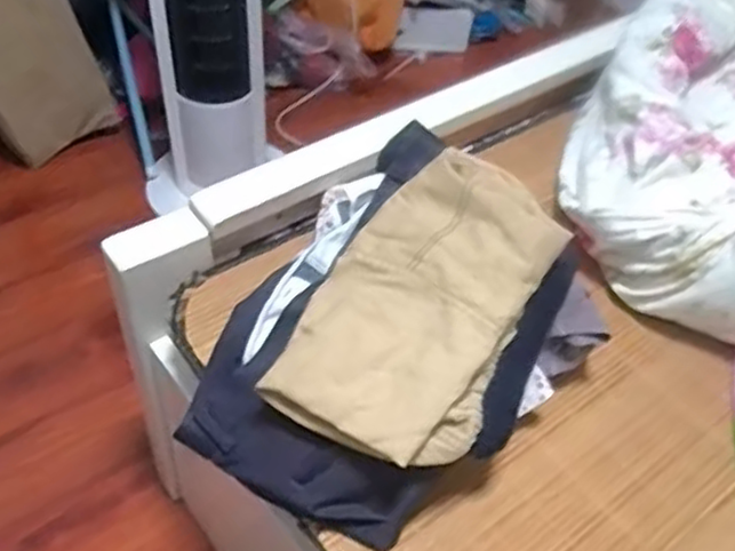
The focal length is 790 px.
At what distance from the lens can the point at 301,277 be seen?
70.7cm

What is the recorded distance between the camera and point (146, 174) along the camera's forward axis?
4.927 feet

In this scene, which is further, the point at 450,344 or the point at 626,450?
the point at 626,450

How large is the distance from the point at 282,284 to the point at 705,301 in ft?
1.35

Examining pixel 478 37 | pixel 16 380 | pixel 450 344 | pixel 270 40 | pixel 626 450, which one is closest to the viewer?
pixel 450 344

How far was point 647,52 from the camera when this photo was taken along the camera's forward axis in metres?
0.94

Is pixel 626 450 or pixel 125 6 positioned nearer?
pixel 626 450

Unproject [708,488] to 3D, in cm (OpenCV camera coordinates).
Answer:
(30.7, 19.2, 70.3)

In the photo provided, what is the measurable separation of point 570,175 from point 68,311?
0.85 meters

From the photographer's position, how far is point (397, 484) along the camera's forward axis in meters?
0.63

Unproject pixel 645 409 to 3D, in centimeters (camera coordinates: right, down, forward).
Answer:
(26.9, 13.0, 75.7)

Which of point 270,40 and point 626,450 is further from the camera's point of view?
point 270,40

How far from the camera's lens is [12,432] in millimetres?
1157

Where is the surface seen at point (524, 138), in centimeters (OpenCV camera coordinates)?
(20.8, -18.1, 103.9)

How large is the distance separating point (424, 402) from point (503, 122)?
1.690 ft

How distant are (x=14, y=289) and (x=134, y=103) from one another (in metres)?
0.46

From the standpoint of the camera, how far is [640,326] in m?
0.83

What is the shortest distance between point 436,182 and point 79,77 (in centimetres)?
102.1

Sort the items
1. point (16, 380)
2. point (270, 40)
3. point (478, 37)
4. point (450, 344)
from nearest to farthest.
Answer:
1. point (450, 344)
2. point (16, 380)
3. point (270, 40)
4. point (478, 37)

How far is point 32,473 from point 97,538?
0.15 m

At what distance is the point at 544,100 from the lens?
3.438 ft

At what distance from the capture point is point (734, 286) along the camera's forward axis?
743 millimetres

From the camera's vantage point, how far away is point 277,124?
1.73 meters
